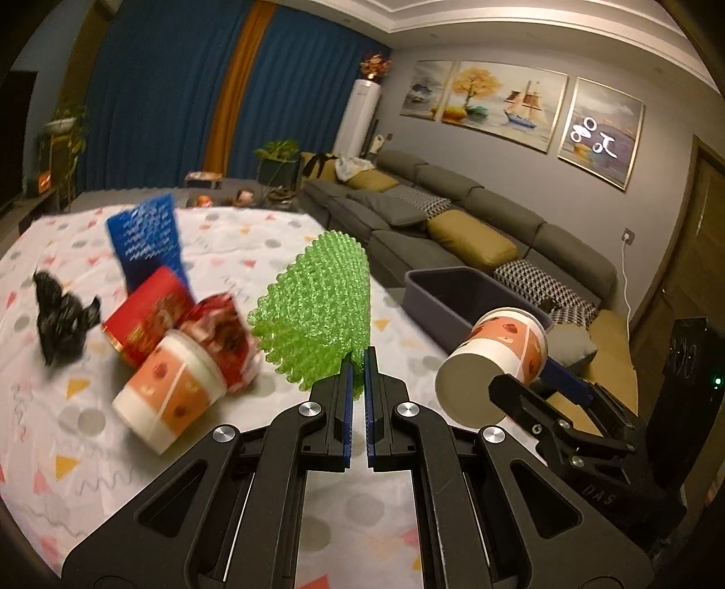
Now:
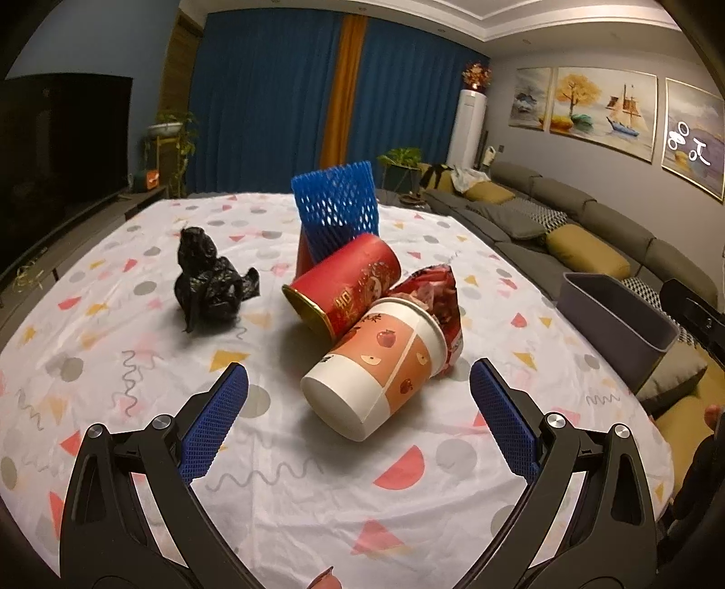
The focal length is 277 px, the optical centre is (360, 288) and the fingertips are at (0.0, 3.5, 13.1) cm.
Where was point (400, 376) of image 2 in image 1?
[172, 404]
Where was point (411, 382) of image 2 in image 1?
[186, 407]
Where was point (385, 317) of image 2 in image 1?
[163, 350]
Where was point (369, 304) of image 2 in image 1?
[162, 335]
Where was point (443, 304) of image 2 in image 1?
[232, 328]
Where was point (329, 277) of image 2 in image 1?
[128, 313]
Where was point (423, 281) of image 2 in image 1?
[206, 309]
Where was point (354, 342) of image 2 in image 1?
[140, 374]
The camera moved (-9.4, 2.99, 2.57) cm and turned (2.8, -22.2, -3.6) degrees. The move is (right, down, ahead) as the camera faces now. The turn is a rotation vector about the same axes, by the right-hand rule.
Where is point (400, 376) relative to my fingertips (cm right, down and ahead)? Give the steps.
In image 1: (172, 404)
Lens distortion: too large to triangulate
Depth by eye ≈ 15.5 cm
Right of the camera ≈ 2.4 cm
Down from the camera ≈ 5.1 cm
Offset = (right, down, depth) - fingertips = (2.4, 5.1, 15.5) - (0.0, 3.5, 13.1) = (2.4, 1.6, 2.4) cm
If I closed now, would that point be between the fingertips? no
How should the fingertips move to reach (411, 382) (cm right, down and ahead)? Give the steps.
In image 1: (186, 407)
Lens distortion: too large to triangulate
Depth by eye ≈ 16.1 cm
Right of the camera ≈ 3.2 cm
Down from the camera ≈ 5.8 cm
Offset = (right, down, depth) - fingertips = (3.2, 5.8, 16.1) - (0.0, 3.5, 13.1) = (3.2, 2.3, 3.0) cm
If I closed now, would that point be between the fingertips? no
